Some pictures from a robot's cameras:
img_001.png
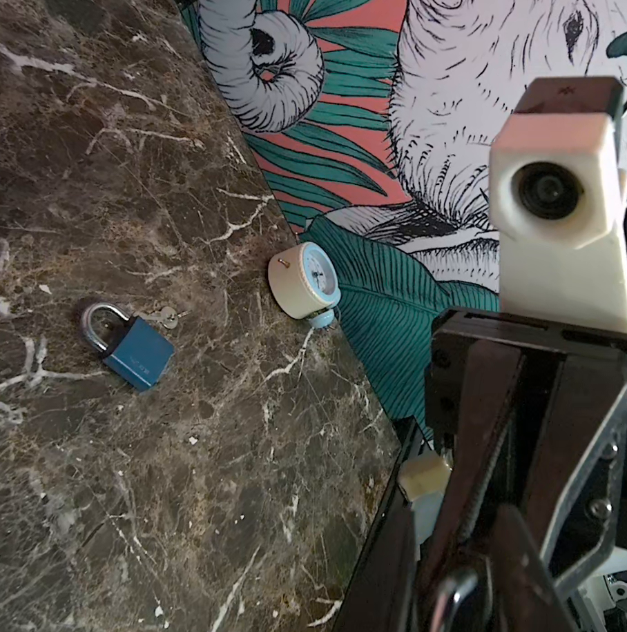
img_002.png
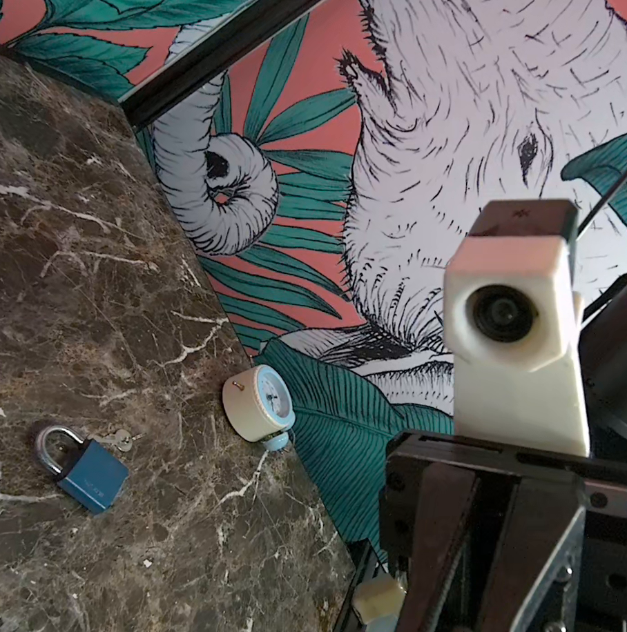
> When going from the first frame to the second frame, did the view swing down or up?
Up
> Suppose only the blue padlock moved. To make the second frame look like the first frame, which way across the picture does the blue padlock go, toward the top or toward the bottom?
Toward the top
